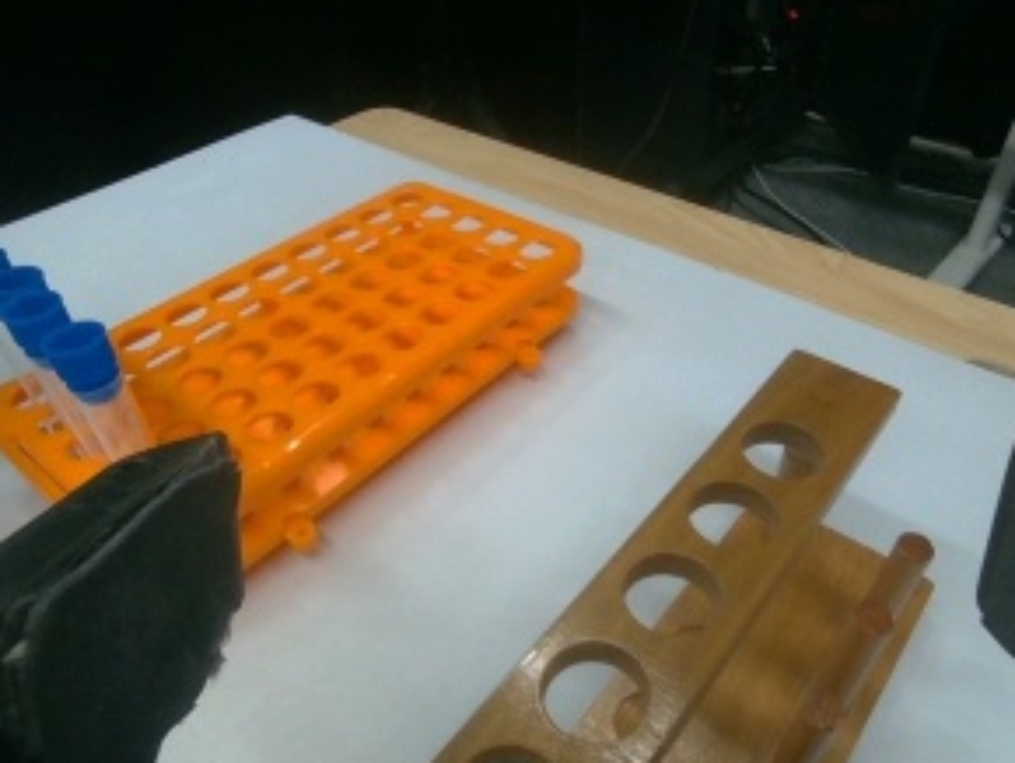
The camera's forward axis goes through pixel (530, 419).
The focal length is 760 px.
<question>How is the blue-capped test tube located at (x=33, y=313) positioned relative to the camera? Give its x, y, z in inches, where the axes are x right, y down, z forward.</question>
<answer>[-5.7, -1.2, 8.6]</answer>
